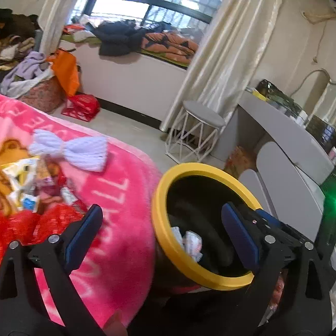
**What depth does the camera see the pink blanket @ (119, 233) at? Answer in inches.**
7.7

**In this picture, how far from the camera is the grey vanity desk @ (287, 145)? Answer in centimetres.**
55.6

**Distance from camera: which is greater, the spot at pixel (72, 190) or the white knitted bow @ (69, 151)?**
white knitted bow @ (69, 151)

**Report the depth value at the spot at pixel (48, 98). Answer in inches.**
37.1

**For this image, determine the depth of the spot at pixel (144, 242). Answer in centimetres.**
20.5

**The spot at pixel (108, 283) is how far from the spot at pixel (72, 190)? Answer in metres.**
0.132

